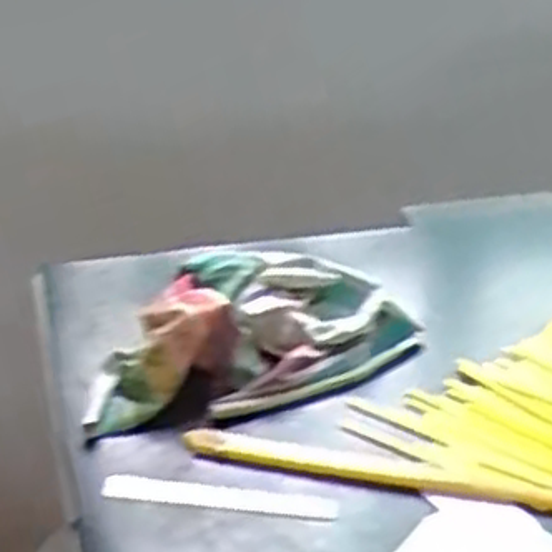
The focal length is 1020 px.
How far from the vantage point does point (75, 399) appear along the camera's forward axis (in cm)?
54.6

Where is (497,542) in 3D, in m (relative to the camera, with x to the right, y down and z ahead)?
(0.101, 0.122, 0.464)

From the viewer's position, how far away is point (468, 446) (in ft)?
1.73

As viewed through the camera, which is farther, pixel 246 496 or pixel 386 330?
pixel 386 330

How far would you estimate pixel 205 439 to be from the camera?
51.6 cm

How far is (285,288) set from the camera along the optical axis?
594 mm

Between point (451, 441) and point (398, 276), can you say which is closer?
point (451, 441)

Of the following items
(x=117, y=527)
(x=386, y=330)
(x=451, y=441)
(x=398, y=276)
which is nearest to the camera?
(x=117, y=527)

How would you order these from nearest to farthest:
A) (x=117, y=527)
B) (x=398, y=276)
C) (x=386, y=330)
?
(x=117, y=527) < (x=386, y=330) < (x=398, y=276)

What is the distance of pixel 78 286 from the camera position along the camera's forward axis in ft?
2.04

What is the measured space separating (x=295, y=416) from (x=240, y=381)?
3.5cm

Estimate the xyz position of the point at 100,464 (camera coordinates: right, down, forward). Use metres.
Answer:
(-0.088, 0.094, 0.504)

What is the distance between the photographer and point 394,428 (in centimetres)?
53.7

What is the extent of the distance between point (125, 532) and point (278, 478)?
0.08 metres

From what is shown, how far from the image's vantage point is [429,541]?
464 millimetres

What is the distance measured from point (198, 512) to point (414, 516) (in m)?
0.10

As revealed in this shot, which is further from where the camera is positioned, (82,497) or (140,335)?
(140,335)

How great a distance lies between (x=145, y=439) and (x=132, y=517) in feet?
0.18

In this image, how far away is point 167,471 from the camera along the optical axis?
0.50 m

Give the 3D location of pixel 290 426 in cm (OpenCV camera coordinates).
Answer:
(0.7, 7.8, 53.0)

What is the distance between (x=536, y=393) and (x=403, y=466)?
102mm

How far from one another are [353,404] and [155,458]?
0.12 m

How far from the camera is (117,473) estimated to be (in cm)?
49.6
